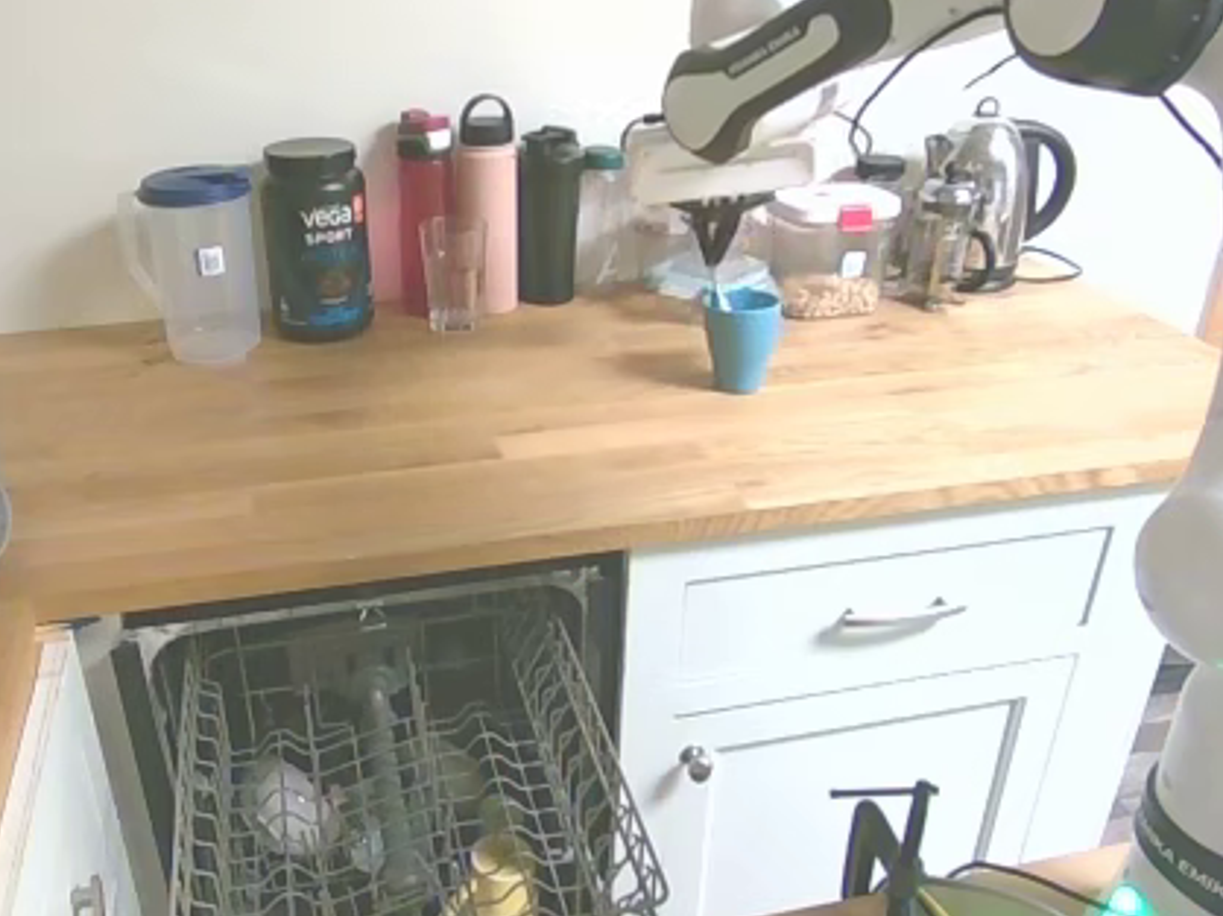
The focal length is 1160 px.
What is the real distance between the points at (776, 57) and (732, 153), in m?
0.108
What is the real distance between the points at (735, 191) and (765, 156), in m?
0.045
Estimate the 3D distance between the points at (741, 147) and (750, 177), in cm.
20.7
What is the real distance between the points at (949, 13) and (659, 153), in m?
0.382
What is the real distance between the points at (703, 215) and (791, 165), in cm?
10.0
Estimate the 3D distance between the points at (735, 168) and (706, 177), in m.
0.030
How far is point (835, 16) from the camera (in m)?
0.830
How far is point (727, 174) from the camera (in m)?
1.173
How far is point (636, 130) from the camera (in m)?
1.144
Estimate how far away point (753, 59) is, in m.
0.903
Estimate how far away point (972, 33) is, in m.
0.808
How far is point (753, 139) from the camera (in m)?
0.979
